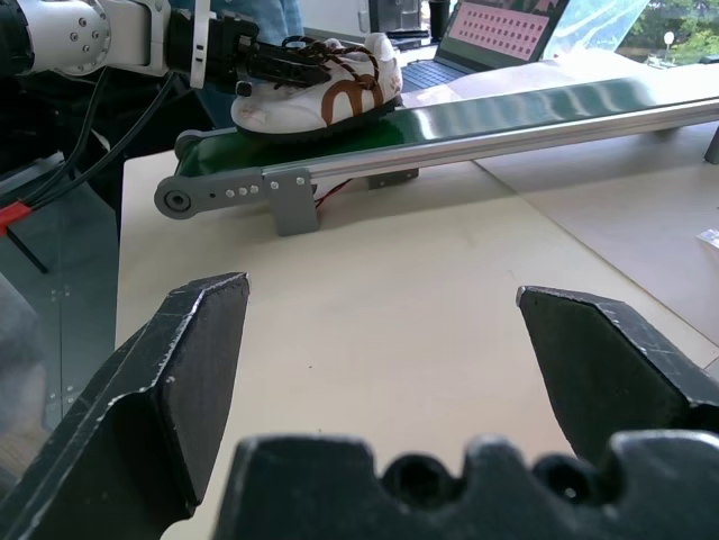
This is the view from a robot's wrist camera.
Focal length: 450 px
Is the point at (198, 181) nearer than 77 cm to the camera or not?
yes
